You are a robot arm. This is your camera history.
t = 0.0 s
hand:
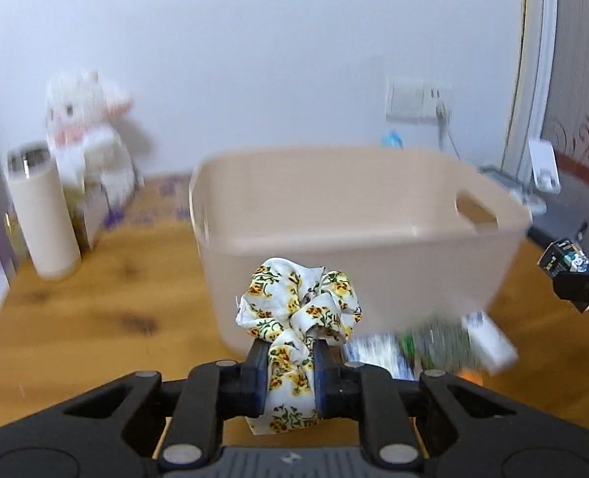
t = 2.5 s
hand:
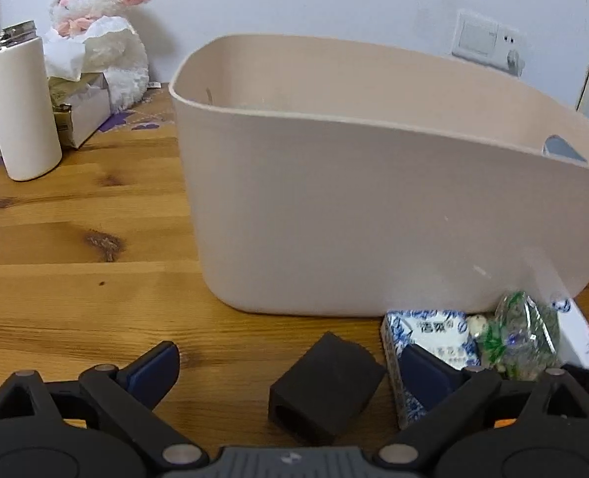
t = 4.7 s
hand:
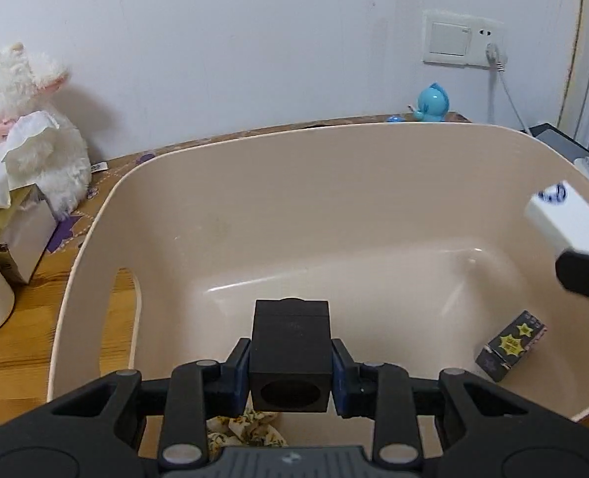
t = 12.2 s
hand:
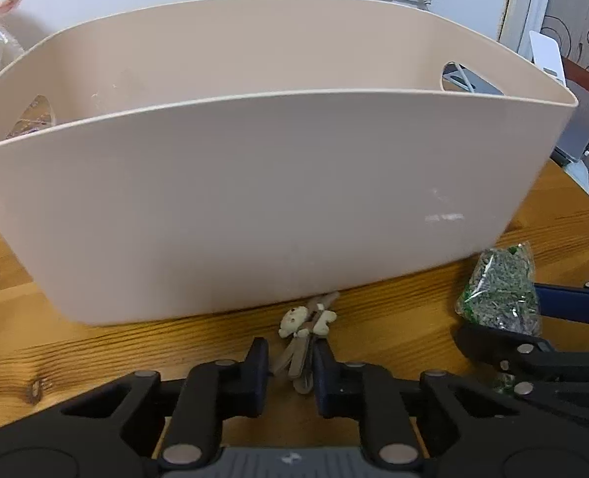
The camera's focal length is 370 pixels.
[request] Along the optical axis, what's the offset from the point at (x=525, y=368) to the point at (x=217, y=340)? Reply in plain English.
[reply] By about 5.6 cm.
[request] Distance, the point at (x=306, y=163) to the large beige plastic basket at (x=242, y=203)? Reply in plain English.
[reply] Just about 2.5 cm.
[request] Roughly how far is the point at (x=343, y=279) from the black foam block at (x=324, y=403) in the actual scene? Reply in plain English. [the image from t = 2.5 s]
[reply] About 6.1 cm.
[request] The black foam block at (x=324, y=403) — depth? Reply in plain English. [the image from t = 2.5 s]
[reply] Around 13.1 cm.
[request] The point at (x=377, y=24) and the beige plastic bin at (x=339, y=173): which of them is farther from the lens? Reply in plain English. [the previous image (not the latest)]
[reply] The point at (x=377, y=24), it's more distant.
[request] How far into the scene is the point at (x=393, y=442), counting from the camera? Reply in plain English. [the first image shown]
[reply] 6.2 cm, roughly.
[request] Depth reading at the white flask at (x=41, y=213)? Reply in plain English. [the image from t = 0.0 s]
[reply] It's 34.5 cm away.
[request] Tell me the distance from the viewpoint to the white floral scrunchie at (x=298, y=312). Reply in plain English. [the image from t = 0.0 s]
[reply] 14.6 cm, roughly.
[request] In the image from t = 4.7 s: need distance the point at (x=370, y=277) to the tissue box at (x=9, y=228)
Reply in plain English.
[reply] That's roughly 34.3 cm.
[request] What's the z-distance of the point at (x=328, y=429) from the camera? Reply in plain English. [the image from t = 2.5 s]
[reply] It's roughly 12.3 cm from the lens.
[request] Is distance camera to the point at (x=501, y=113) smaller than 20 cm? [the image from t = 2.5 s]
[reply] No.
